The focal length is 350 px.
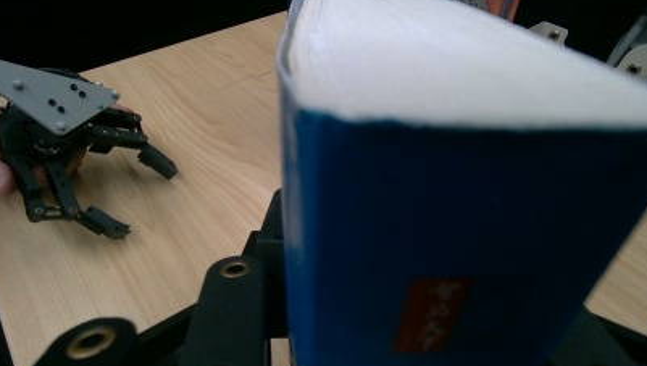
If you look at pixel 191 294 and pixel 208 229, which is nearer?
pixel 191 294

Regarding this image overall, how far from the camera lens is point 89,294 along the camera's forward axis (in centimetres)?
29.3

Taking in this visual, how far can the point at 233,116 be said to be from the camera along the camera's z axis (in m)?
0.455

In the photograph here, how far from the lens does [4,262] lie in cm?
30.9

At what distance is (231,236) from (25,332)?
168 millimetres

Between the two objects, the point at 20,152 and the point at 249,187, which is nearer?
the point at 20,152

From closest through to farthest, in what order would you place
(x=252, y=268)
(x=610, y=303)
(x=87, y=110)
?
1. (x=252, y=268)
2. (x=87, y=110)
3. (x=610, y=303)

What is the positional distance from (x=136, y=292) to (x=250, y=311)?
27.7cm

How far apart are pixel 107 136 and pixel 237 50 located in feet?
0.966

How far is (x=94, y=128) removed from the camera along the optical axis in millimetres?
325

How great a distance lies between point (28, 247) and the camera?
0.319m

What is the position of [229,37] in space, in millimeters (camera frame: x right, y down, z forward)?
(-158, -245, 593)

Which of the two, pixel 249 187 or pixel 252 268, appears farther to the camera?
pixel 249 187

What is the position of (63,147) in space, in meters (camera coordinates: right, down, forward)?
(-0.220, -0.030, 0.298)

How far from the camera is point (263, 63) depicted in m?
0.542

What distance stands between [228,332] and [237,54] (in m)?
0.563

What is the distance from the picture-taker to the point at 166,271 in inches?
12.14

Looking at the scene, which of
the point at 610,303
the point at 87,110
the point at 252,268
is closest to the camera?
the point at 252,268

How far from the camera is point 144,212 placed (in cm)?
35.0

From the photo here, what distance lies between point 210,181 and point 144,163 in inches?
2.70

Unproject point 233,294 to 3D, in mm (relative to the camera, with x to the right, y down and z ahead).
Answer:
(-19, 23, 73)

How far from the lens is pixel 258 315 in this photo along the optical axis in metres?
0.067
